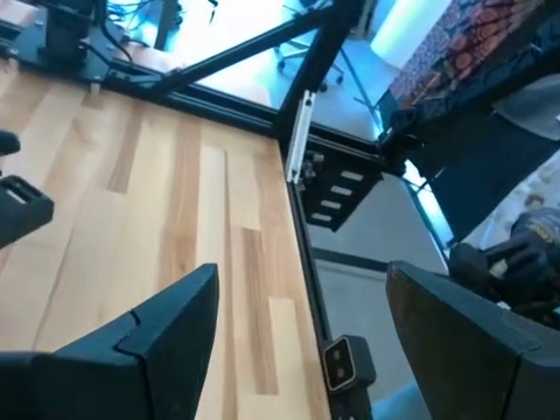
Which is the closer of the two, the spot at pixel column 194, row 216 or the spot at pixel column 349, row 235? spot at pixel column 194, row 216
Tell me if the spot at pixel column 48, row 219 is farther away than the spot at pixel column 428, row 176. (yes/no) no
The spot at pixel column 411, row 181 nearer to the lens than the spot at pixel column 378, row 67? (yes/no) yes
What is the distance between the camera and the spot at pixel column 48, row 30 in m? 0.51
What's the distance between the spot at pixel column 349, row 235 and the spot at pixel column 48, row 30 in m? 1.64
